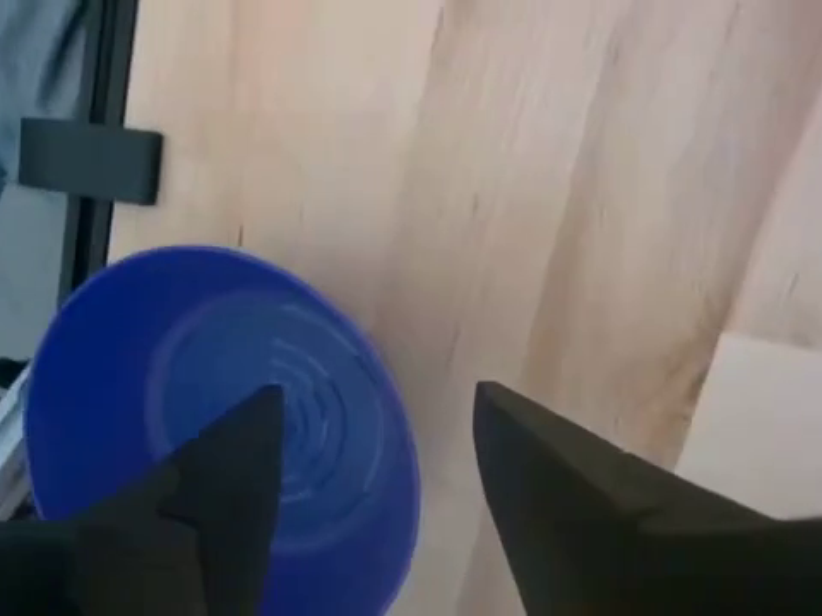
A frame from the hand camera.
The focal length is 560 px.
Can you see if the blue bowl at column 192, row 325 is left of the fingertips?
a: No
b: Yes
b

What is the distance between the camera and the blue bowl?
a: 8.4 centimetres
b: 17.7 centimetres
b

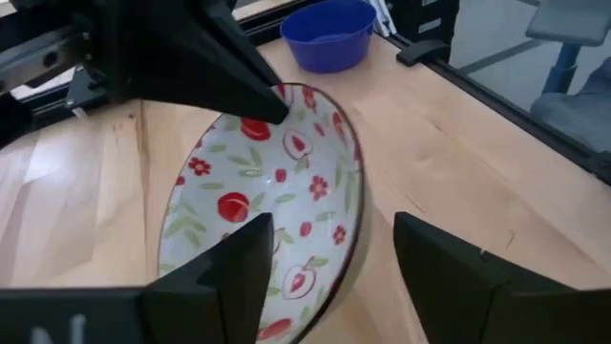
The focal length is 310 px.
Can you see if the patterned bowl at column 283, row 170 is left of the fingertips?
a: No
b: Yes
b

What is the distance between the camera and the blue mini bowl at column 327, row 30?
a: 70.1 centimetres
b: 43.0 centimetres
c: 114.3 centimetres
b

